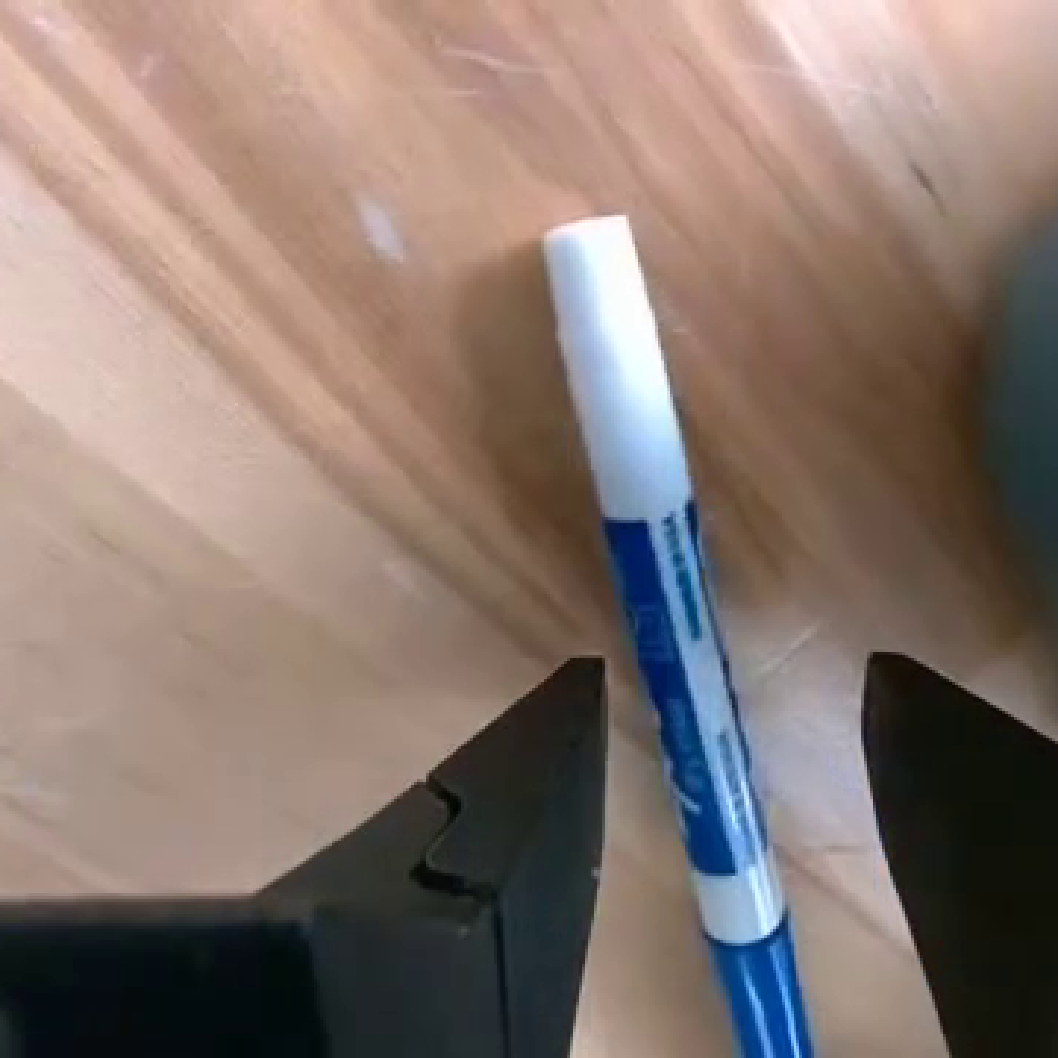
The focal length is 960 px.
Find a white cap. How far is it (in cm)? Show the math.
Location: (624, 383)
Edge pixels: (582, 222), (648, 515)
Size in the image = √((648 - 582)² + (515 - 222)²) = 300 px
Real size ≈ 3.2 cm
Depth = focal length · real size / size in the image = 960 · 3.2 / 300 = 10.2 cm
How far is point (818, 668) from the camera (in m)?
0.135
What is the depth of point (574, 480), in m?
0.113
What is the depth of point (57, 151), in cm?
8.5
